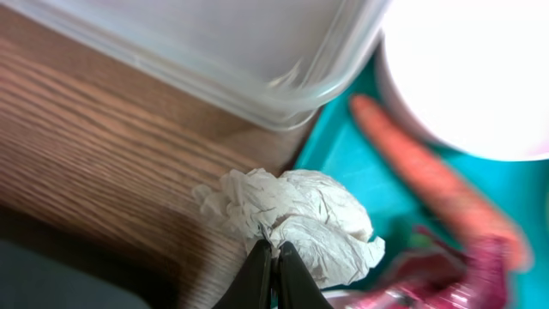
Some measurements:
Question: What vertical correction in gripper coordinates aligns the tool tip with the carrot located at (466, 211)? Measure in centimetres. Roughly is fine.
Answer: 2 centimetres down

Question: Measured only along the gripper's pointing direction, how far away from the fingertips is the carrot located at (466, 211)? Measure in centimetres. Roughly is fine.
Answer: 5 centimetres

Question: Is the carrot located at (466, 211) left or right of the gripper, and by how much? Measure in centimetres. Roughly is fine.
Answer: 10 centimetres to the right

